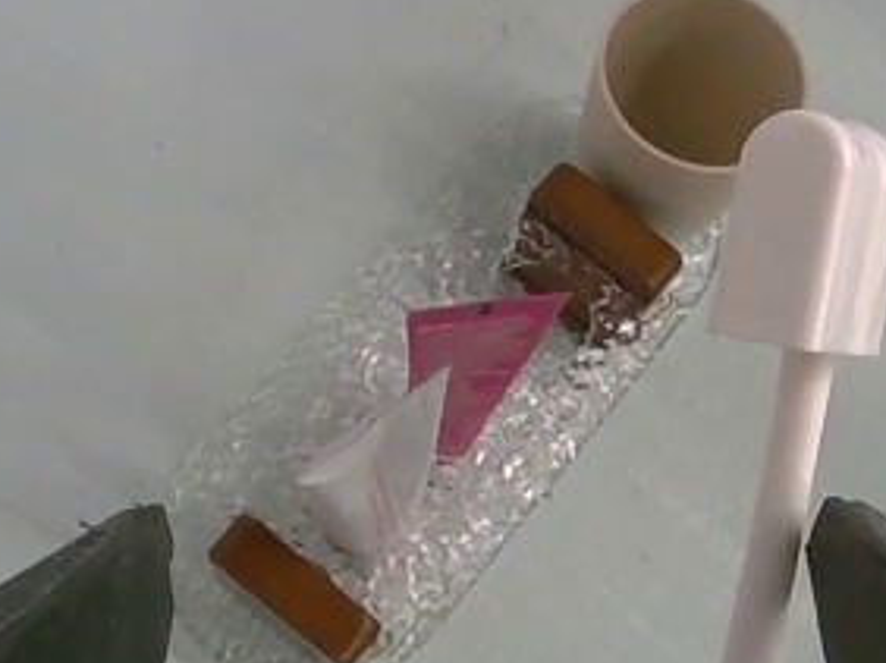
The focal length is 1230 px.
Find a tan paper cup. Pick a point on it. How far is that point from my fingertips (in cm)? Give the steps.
Where the fingertips would meet: pixel (497, 549), depth ≈ 14.9 cm
Tan paper cup: pixel (695, 64), depth ≈ 48.5 cm
Ahead = object depth − fingertip depth = 48.5 − 14.9 = 33.6 cm
Right of the fingertips ≈ 7.4 cm
Down from the fingertips ≈ -15.1 cm
Distance = √(ahead² + right² + down²) = √(33.6² + 7.4² + (-15.1)²) = 37.6 cm
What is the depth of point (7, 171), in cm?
50.4
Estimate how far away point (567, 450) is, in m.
0.500
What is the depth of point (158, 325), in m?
0.495
